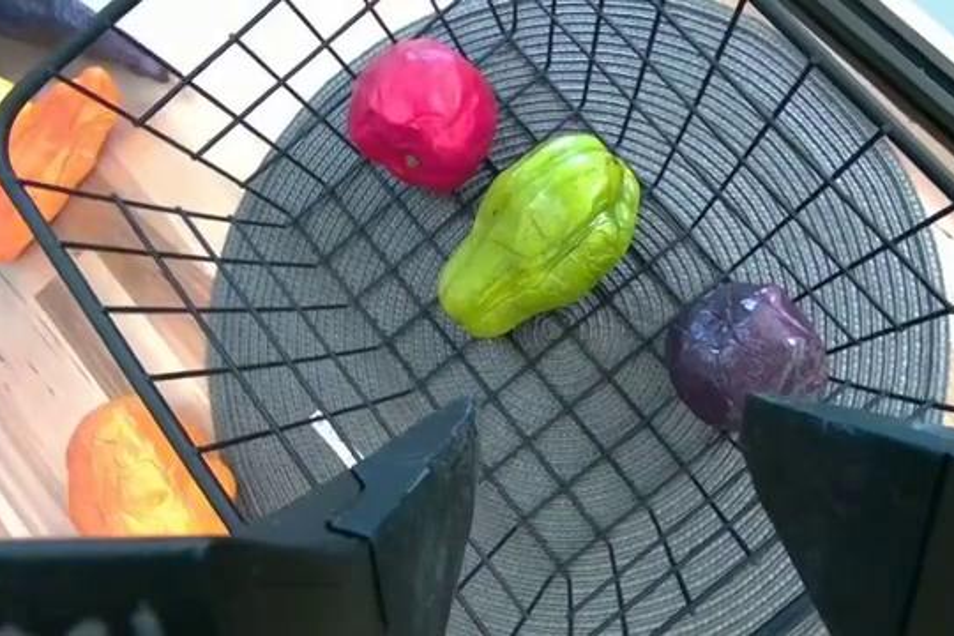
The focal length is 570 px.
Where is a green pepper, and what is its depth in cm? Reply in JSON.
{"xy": [541, 230], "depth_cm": 23.5}
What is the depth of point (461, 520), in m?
0.09
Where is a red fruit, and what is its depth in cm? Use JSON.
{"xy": [423, 108], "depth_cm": 24.9}
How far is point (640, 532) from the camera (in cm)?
27.8
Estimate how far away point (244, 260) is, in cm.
30.8
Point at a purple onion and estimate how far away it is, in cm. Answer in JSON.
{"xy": [746, 354], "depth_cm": 22.7}
